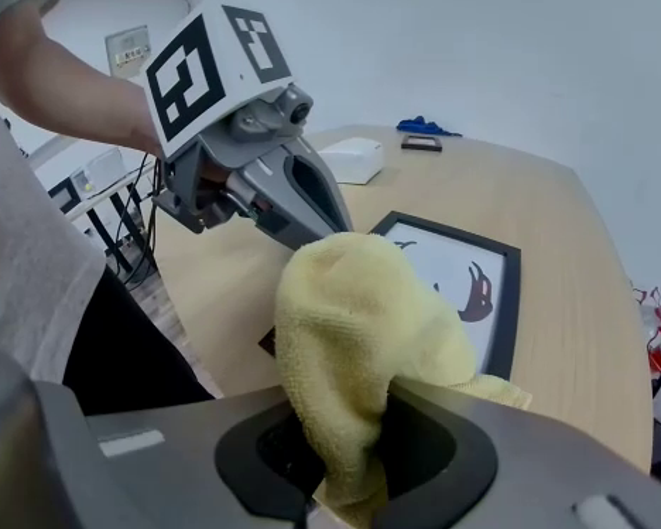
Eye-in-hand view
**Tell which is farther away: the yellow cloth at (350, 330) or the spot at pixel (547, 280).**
The spot at pixel (547, 280).

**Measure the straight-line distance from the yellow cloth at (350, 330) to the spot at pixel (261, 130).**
12.3 centimeters.

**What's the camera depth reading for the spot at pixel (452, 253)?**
18.3 centimeters.

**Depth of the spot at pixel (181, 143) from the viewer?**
9.7 centimeters.

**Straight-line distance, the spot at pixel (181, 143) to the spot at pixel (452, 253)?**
22.2 centimeters.

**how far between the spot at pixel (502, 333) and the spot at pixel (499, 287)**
4.6 centimeters.

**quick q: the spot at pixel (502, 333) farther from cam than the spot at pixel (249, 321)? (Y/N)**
N.

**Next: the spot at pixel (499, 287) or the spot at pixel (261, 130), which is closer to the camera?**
The spot at pixel (261, 130).

